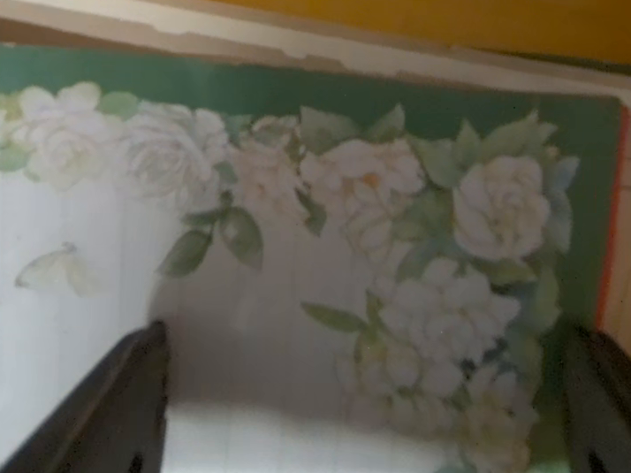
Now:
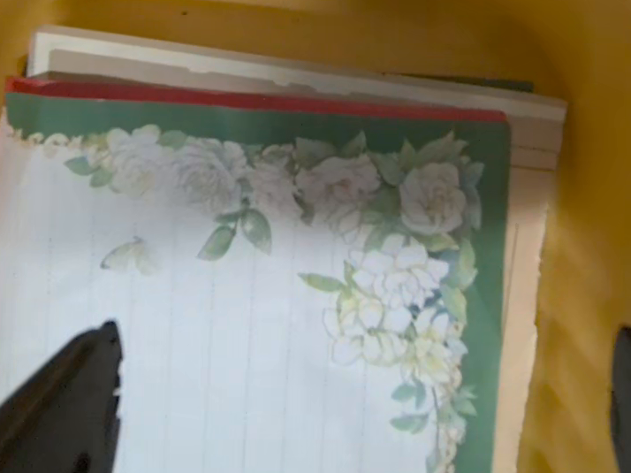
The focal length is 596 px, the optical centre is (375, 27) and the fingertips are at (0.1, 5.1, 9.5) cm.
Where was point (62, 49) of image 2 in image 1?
out of view
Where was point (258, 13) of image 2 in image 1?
out of view
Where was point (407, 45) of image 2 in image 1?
[487, 11]
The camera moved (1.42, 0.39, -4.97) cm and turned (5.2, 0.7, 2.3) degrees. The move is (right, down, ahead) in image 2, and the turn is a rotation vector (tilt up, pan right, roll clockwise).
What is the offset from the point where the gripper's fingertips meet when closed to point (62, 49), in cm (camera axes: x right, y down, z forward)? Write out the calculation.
Same point in image 1: out of view, so can't triangulate
Depth by eye ~ 13.6 cm
Right of the camera = (x - centre x) * depth / focal length = (62 - 375) * 13.6 / 596 = -7.1 cm
Down from the camera = (y - centre y) * depth / focal length = (49 - 27) * 13.6 / 596 = 0.5 cm
Offset = (right, down, depth) - fingertips = (-7.1, 0.5, 13.6) - (0.1, 5.1, 9.5) = (-7.2, -4.6, 4.1) cm
Between the fingers? no
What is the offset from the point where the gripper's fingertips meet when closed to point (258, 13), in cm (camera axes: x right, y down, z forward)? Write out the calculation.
Same point in image 1: out of view, so can't triangulate
Depth by eye ~ 15.1 cm
Right of the camera = (x - centre x) * depth / focal length = (258 - 375) * 15.1 / 596 = -3.0 cm
Down from the camera = (y - centre y) * depth / focal length = (13 - 27) * 15.1 / 596 = -0.4 cm
Offset = (right, down, depth) - fingertips = (-3.0, -0.4, 15.1) - (0.1, 5.1, 9.5) = (-3.1, -5.5, 5.6) cm
Between the fingers? no
